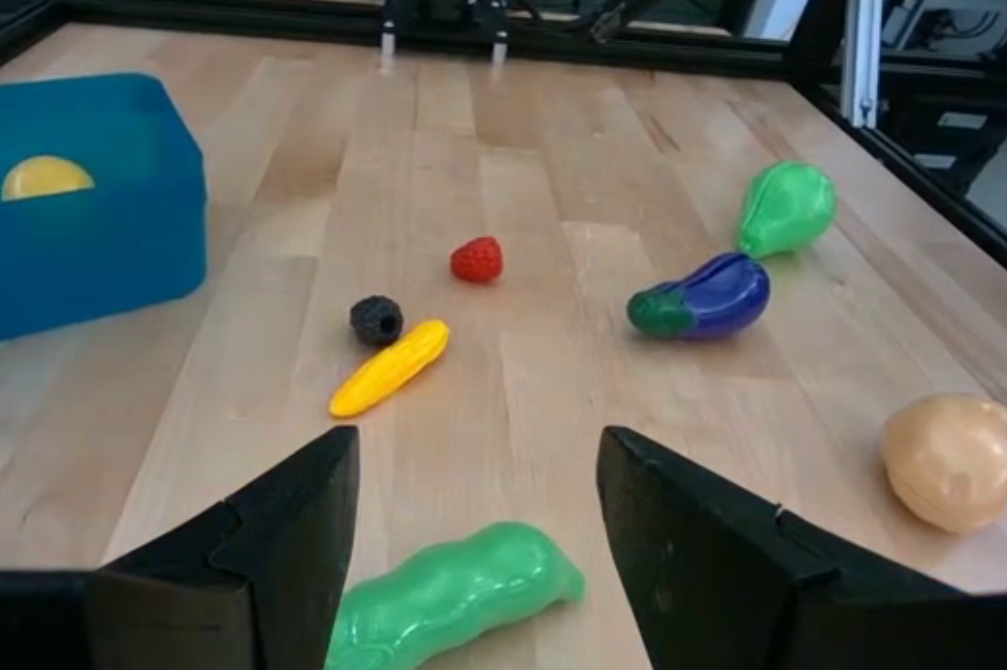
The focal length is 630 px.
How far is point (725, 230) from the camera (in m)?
0.389
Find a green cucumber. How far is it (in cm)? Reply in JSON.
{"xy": [453, 595], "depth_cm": 17.5}
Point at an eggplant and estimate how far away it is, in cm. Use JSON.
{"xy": [700, 300], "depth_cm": 28.9}
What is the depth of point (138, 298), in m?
0.289
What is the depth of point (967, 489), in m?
0.217
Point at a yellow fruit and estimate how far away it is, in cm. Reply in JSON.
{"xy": [47, 178], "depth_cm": 30.0}
